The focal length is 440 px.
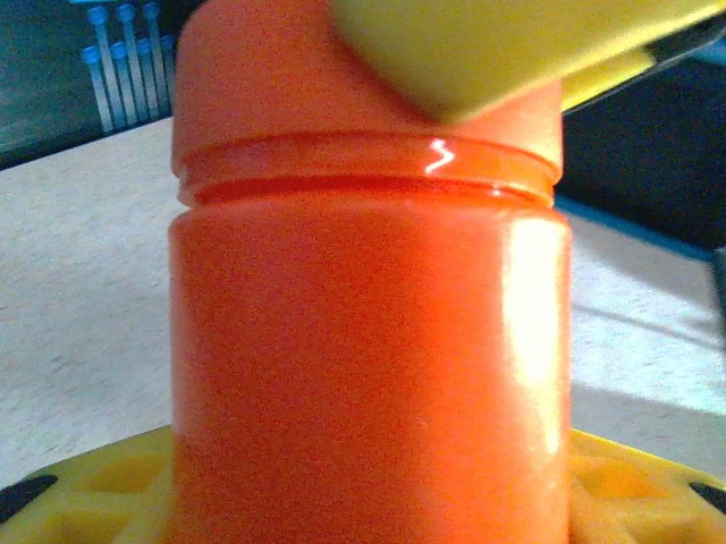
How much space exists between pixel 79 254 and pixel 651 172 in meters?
0.646

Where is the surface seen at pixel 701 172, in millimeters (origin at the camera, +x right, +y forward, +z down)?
(412, 531, -120)

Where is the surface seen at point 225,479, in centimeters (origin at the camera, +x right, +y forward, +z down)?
(-1.5, 4.8, 2.3)

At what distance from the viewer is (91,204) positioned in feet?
1.413

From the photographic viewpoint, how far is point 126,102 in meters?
0.569

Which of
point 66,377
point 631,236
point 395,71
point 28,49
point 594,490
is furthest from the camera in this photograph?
point 631,236

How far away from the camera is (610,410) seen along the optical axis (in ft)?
1.095

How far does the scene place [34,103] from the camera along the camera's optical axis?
1.557ft

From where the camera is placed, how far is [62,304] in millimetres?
331

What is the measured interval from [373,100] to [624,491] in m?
0.065

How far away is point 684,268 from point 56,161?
72.6 cm

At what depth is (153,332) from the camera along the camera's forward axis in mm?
324

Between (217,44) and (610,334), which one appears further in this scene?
(610,334)

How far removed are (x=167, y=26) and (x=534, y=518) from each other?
69.3 centimetres

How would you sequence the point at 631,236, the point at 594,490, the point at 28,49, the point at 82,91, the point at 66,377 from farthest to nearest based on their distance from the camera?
1. the point at 631,236
2. the point at 82,91
3. the point at 28,49
4. the point at 66,377
5. the point at 594,490

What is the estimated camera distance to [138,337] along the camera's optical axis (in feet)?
1.048

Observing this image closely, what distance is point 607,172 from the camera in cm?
58.1

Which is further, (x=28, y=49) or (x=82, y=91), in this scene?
(x=82, y=91)

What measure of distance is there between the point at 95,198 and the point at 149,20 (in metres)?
0.268

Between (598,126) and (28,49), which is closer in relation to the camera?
(28,49)

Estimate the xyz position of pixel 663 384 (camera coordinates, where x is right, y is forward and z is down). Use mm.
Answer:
(250, 363, 94)

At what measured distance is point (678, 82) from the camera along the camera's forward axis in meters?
0.500

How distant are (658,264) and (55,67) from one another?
717mm
